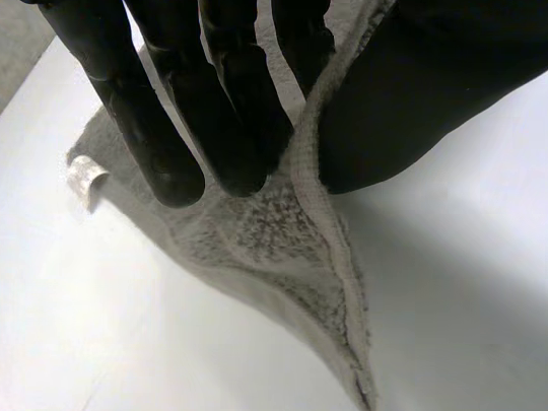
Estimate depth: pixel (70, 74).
Around 55.1 centimeters
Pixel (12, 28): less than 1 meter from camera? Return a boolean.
True
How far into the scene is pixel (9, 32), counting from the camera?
Around 59.9 centimeters
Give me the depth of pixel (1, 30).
Around 59.3 centimeters
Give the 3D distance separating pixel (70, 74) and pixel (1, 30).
Around 15.1 centimeters
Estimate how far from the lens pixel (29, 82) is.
Around 61.7 centimeters
